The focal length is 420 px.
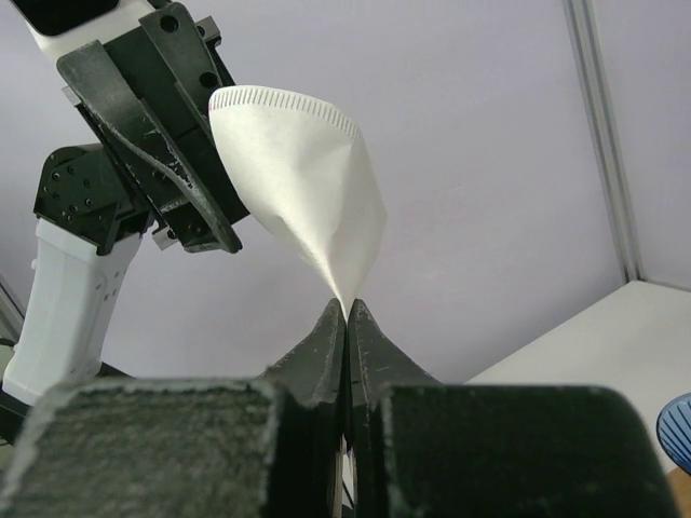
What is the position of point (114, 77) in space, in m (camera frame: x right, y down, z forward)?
(-0.103, -0.081, 0.183)

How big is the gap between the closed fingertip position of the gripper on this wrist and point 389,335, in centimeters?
63.1

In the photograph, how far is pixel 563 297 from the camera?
0.861 m

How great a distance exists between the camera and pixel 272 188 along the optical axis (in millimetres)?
137

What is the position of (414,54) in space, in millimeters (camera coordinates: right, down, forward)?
(105, -340, 689)

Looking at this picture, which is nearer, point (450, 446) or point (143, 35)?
point (450, 446)

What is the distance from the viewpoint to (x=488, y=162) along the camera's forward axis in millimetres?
763

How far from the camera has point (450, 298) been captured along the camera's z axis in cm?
78.9

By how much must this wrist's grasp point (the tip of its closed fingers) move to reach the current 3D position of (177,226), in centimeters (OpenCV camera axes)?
(-8.5, -3.5, 6.2)

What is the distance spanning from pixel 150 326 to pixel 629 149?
0.896 metres

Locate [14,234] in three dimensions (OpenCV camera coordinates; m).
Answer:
(-0.462, -0.037, 0.575)

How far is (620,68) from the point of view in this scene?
2.388 ft

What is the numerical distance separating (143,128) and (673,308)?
0.878m

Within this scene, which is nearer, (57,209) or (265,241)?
(57,209)

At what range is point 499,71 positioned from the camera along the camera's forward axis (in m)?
0.736

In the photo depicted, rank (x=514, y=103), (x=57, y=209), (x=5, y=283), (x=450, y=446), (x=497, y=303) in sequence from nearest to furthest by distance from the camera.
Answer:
1. (x=450, y=446)
2. (x=57, y=209)
3. (x=5, y=283)
4. (x=514, y=103)
5. (x=497, y=303)

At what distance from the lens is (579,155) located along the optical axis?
32.05 inches

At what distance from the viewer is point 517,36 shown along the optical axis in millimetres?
733

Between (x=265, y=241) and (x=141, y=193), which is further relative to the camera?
(x=265, y=241)

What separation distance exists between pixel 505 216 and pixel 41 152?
0.749 m

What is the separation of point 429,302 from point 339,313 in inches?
26.38

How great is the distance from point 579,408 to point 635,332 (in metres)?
0.841

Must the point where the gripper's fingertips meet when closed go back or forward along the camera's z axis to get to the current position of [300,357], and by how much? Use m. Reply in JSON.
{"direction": "back", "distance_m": 0.057}

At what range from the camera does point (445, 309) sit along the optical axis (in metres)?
0.789

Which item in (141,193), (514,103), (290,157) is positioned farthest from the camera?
(514,103)

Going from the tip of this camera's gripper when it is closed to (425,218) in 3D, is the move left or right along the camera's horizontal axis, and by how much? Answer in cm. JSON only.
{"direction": "right", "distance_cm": 13.5}

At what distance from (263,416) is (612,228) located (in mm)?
1002
